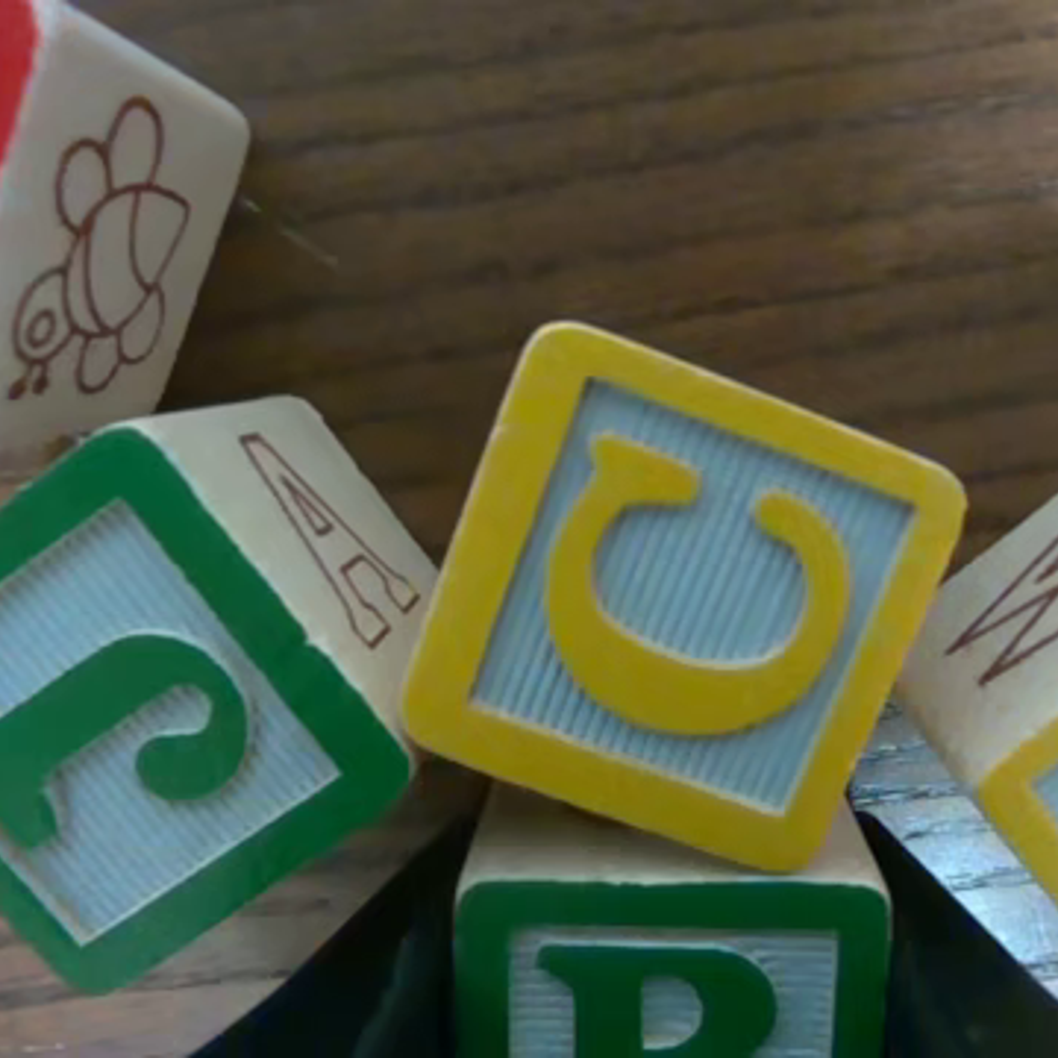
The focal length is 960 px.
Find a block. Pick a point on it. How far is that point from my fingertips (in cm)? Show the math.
Where the fingertips would meet: at (640, 867), depth ≈ 9.5 cm
Block: at (110, 692), depth ≈ 6.1 cm
Ahead = object depth - fingertip depth = 6.1 - 9.5 = -3.4 cm
Right of the fingertips ≈ -3.4 cm
Down from the fingertips ≈ -2.3 cm
Total distance = √(ahead² + right² + down²) = √((-3.4)² + (-3.4)² + (-2.3)²) = 5.3 cm
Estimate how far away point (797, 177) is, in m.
0.09
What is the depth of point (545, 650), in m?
0.06
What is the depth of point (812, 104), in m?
0.08
